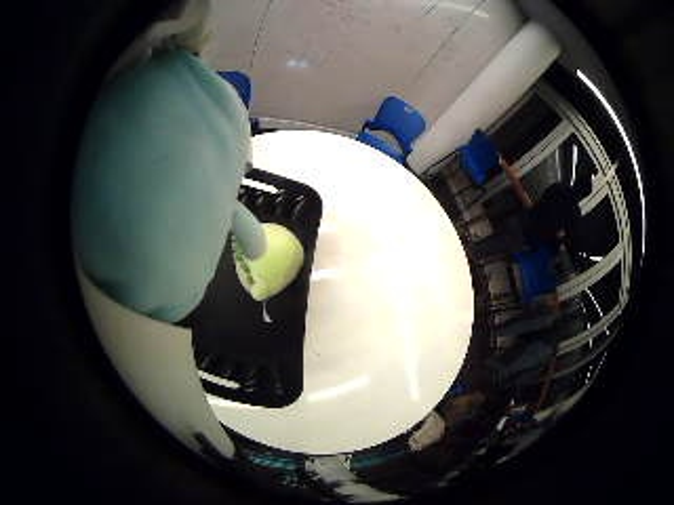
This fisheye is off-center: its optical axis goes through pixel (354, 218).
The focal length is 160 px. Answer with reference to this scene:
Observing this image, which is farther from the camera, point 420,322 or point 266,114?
point 266,114

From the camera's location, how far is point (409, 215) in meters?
0.566

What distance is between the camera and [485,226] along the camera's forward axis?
228.5cm

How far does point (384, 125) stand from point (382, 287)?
53.69 inches

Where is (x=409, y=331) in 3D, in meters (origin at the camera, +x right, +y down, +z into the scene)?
(0.141, 0.317, 0.354)

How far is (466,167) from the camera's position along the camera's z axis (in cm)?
141.1

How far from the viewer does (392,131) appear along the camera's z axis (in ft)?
4.260

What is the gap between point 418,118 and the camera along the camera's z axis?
3.934 ft

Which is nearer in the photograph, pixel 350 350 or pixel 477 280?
pixel 350 350

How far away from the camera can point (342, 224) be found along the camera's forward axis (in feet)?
1.395

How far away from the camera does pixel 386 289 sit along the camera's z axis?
1.276 ft

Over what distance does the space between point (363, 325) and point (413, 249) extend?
28.6 centimetres

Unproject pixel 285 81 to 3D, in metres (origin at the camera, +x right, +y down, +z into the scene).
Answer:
(-0.660, -1.225, 1.056)

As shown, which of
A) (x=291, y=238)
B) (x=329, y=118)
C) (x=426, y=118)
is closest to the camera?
(x=291, y=238)

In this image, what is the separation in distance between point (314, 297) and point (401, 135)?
1.433 metres

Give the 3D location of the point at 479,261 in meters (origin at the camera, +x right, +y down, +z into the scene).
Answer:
(1.593, 0.612, 1.687)

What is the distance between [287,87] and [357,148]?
1.230m

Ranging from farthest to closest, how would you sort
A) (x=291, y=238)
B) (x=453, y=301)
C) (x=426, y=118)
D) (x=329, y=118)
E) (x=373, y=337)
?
(x=426, y=118) → (x=329, y=118) → (x=453, y=301) → (x=373, y=337) → (x=291, y=238)

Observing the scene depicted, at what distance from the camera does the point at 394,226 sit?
0.508 metres

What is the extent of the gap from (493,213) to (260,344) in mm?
3187

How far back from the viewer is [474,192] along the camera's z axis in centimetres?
245.5

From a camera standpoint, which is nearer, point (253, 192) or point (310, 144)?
point (253, 192)

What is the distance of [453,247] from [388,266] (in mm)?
375
